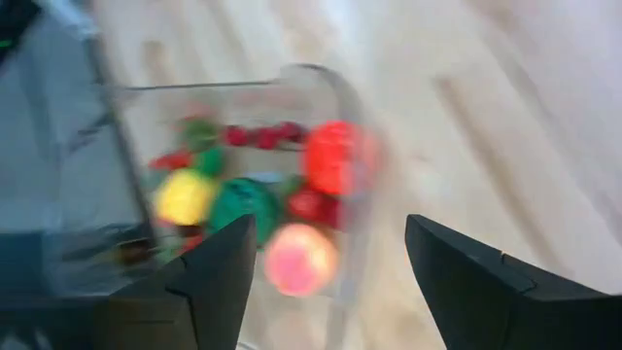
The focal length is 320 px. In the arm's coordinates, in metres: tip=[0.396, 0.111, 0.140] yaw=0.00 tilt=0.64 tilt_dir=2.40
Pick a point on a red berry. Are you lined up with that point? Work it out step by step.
Red berry: pixel (236, 134)
Going straight down, the gripper lands at: (417, 208)
Offset right in the image ≈ -0.160 m
Offset up in the image ≈ 0.066 m
Image right, in the arm's axes = (cos(yaw), sin(yaw)) = (cos(0.00), sin(0.00)) = (1.000, 0.000)
Image up, in the arm's axes = (-sin(yaw), cos(yaw)) = (0.000, 1.000)
Move = offset right · image right + offset up · image up = -0.160 · (1.000, 0.000) + 0.066 · (0.000, 1.000) = (-0.160, 0.066) m
New position = tip + move = (0.396, 0.111) + (-0.160, 0.066) = (0.236, 0.177) m
Length of the move = √((-0.160)² + 0.066²) = 0.173 m
Lined up (within 0.02 m)? 0.173 ≥ 0.02, so no
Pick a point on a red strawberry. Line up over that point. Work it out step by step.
Red strawberry: pixel (290, 129)
Going straight down, the gripper lands at: (417, 208)
Offset right in the image ≈ -0.104 m
Offset up in the image ≈ 0.066 m
Image right, in the arm's axes = (cos(yaw), sin(yaw)) = (cos(0.00), sin(0.00)) = (1.000, 0.000)
Image up, in the arm's axes = (-sin(yaw), cos(yaw)) = (0.000, 1.000)
Move = offset right · image right + offset up · image up = -0.104 · (1.000, 0.000) + 0.066 · (0.000, 1.000) = (-0.104, 0.066) m
New position = tip + move = (0.396, 0.111) + (-0.104, 0.066) = (0.292, 0.177) m
Length of the move = √((-0.104)² + 0.066²) = 0.123 m
Lined up already (within 0.02 m)? 0.123 ≥ 0.02, so no
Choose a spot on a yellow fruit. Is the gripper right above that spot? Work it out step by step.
Yellow fruit: pixel (189, 191)
Going straight down, the gripper lands at: (417, 208)
Offset right in the image ≈ -0.183 m
Offset up in the image ≈ 0.013 m
Image right, in the arm's axes = (cos(yaw), sin(yaw)) = (cos(0.00), sin(0.00)) = (1.000, 0.000)
Image up, in the arm's axes = (-sin(yaw), cos(yaw)) = (0.000, 1.000)
Move = offset right · image right + offset up · image up = -0.183 · (1.000, 0.000) + 0.013 · (0.000, 1.000) = (-0.183, 0.013) m
New position = tip + move = (0.396, 0.111) + (-0.183, 0.013) = (0.213, 0.124) m
Length of the move = √((-0.183)² + 0.013²) = 0.183 m
Lined up (within 0.02 m)? 0.183 ≥ 0.02, so no
